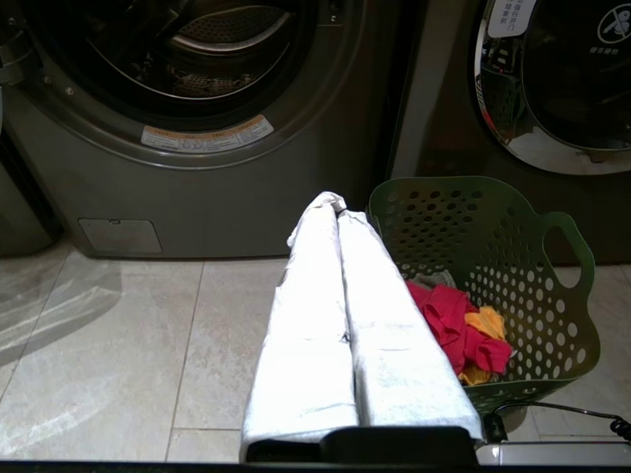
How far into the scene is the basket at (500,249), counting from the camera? 30.7 inches.
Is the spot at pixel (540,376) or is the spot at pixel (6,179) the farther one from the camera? The spot at pixel (6,179).
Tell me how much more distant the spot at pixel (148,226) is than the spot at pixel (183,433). 5.4 inches.
